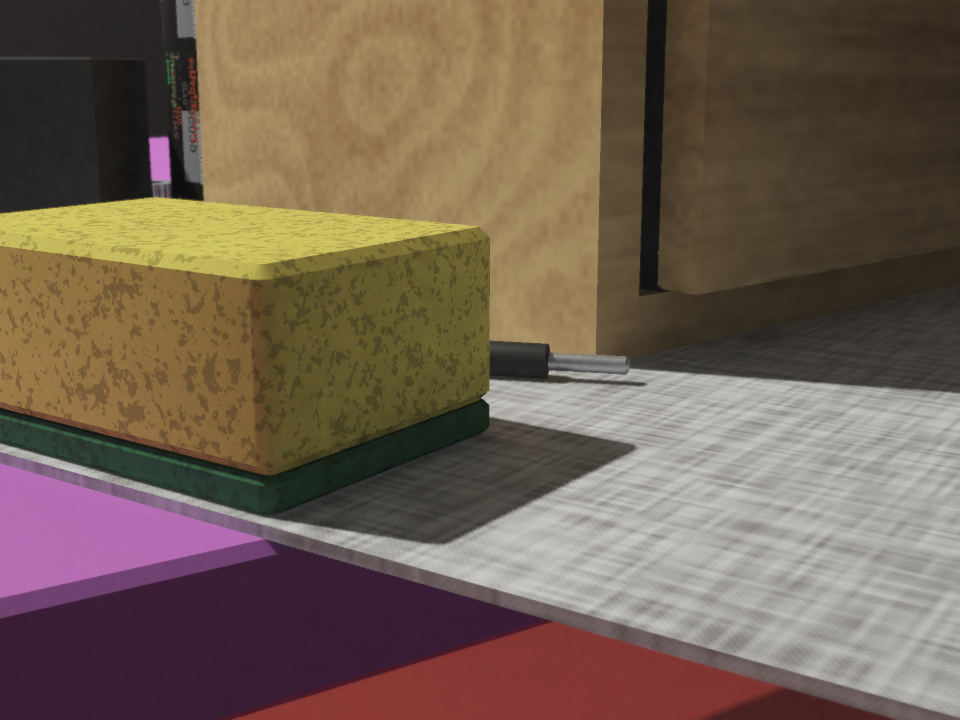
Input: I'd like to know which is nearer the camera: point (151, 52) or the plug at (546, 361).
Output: The plug at (546, 361)
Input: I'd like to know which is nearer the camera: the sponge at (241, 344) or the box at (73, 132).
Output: The sponge
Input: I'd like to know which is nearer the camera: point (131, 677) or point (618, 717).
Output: Point (131, 677)
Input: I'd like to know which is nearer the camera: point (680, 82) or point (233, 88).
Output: Point (680, 82)
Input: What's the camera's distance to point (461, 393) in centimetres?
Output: 23 cm
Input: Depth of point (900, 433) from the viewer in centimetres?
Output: 24 cm
